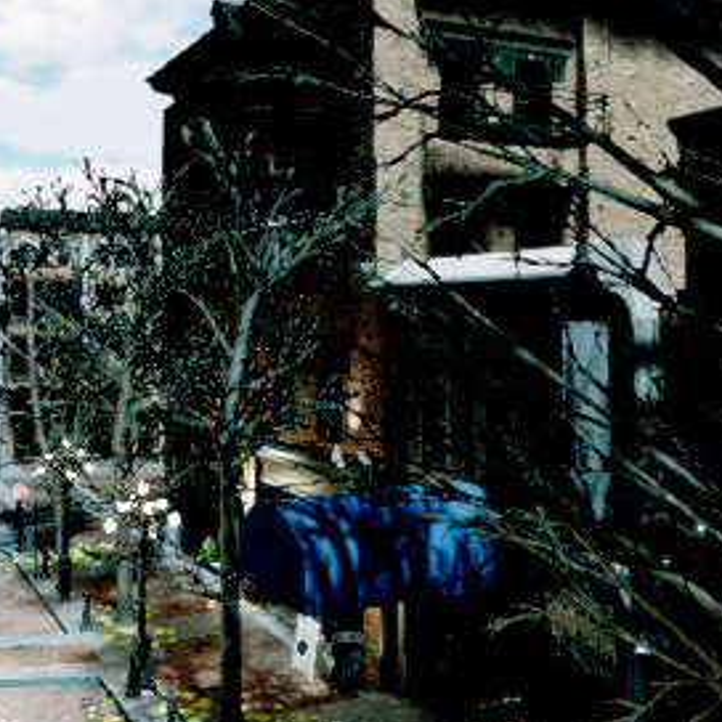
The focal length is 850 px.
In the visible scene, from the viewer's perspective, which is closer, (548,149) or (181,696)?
(181,696)

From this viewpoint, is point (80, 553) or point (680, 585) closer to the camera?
point (680, 585)

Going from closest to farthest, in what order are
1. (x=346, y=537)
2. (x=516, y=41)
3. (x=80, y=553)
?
(x=346, y=537)
(x=516, y=41)
(x=80, y=553)

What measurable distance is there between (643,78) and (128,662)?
53.6ft

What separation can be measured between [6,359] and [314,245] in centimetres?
2857

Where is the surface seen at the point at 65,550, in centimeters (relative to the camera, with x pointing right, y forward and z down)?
(-736, 2053, 466)

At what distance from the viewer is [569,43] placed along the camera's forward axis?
18048mm

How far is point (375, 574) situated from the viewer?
11.8 meters

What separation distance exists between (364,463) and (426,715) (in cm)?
427

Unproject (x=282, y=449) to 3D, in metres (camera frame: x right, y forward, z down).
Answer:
(-1.82, 18.78, 1.87)

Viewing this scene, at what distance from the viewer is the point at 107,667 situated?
54.0ft

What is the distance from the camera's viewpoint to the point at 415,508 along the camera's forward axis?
12.7 meters

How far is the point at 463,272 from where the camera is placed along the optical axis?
13852 millimetres

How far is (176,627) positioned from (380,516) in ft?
28.2

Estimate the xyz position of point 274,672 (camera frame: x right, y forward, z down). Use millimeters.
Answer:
(-1795, 16934, 5882)

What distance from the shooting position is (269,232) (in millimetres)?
14098

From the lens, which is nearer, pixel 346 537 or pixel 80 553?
pixel 346 537

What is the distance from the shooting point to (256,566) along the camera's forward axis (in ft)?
40.7

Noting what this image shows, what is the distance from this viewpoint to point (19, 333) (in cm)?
3848

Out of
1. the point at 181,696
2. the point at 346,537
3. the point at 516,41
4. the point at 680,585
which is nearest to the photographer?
the point at 680,585

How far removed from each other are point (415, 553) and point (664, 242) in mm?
11050

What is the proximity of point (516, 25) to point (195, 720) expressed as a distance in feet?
47.3

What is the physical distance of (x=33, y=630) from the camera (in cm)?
1840
